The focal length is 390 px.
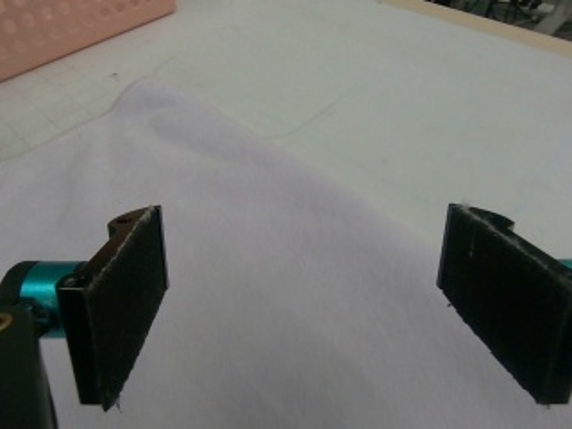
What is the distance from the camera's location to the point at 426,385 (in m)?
0.160

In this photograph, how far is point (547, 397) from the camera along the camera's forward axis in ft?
0.237

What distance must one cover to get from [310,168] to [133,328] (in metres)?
0.174

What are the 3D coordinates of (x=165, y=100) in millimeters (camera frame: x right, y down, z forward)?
(-90, -84, 282)

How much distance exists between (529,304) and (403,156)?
7.12 inches

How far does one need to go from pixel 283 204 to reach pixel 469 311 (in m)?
0.139

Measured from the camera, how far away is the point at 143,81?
29.7 cm

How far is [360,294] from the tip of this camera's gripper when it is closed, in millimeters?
86

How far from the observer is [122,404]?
15.3cm

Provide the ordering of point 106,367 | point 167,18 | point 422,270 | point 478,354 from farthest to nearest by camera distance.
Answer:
point 167,18 → point 422,270 → point 478,354 → point 106,367

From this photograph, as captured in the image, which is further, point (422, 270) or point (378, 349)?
point (422, 270)

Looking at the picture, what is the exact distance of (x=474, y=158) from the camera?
0.244 m

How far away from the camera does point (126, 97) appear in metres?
0.284

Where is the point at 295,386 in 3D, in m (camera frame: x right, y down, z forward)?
(0.004, 0.070, 0.159)

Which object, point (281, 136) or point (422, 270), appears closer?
point (422, 270)

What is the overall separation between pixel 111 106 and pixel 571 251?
0.978ft

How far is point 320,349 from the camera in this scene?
169 millimetres

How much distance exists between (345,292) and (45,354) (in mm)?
138

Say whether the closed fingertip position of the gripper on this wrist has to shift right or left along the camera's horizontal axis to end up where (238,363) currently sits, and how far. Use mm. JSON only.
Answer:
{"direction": "left", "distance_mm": 22}

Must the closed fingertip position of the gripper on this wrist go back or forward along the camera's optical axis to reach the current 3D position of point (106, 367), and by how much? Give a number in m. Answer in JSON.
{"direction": "back", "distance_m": 0.045}

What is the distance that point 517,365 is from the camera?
0.253 ft

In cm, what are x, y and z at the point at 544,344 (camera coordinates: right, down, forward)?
(4.6, 2.3, 7.1)

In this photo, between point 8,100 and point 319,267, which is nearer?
point 319,267

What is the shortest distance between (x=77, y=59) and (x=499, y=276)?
0.357 metres

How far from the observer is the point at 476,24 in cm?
36.9

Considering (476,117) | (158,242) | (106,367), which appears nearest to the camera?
(106,367)

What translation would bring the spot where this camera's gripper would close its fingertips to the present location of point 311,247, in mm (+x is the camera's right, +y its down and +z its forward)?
(11, 11, 89)
